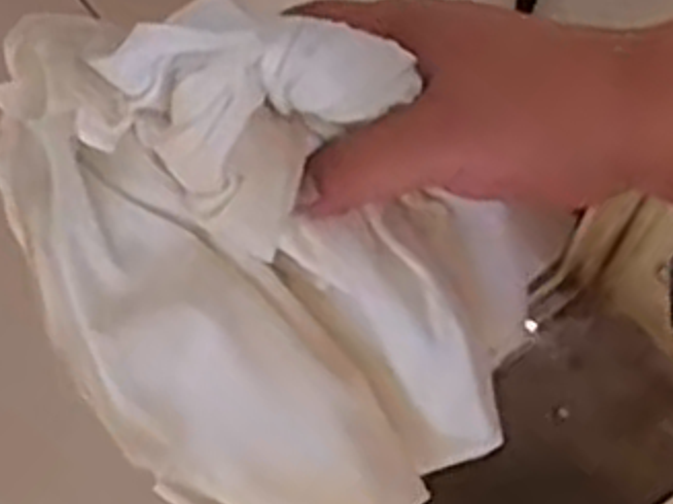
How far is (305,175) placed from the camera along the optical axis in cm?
42.4

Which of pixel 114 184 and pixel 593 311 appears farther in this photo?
pixel 593 311

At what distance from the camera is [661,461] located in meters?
1.303

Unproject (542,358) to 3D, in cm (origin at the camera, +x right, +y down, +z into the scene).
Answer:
(20.6, 10.7, 134.1)

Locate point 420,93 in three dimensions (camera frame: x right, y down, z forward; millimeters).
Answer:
(26, -48, 406)

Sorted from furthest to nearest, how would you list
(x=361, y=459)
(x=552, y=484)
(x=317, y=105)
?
(x=552, y=484), (x=361, y=459), (x=317, y=105)

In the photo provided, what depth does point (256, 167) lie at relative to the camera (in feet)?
1.307

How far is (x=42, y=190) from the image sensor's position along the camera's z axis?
43.4 centimetres

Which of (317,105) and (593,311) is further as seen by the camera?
(593,311)

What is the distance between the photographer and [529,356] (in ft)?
4.409

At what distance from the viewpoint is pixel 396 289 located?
420mm

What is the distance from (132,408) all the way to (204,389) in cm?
2.4

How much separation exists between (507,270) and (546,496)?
0.904 meters

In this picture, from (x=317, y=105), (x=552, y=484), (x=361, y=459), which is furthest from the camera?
(x=552, y=484)

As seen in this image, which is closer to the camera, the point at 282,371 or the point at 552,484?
the point at 282,371

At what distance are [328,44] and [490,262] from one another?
0.100 metres

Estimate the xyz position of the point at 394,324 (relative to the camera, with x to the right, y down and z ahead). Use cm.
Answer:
(1.8, 2.3, 41.8)

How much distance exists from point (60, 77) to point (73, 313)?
3.04 inches

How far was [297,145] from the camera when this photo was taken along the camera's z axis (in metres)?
0.415

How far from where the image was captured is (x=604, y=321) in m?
1.359

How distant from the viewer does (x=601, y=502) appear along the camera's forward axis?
1305 millimetres

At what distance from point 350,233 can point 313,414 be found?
61 millimetres

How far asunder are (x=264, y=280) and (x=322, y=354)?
1.21 inches
